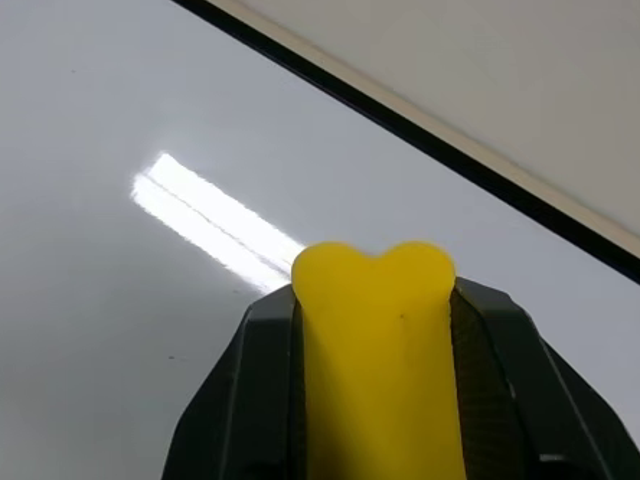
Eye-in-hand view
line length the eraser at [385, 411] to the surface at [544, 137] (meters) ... 0.090
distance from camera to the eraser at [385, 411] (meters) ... 0.086
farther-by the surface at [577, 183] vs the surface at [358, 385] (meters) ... 0.051
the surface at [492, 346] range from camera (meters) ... 0.074
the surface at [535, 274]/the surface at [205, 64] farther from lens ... surface at [205, 64]
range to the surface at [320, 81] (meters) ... 0.148
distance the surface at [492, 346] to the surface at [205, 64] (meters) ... 0.111
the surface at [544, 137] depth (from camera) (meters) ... 0.143
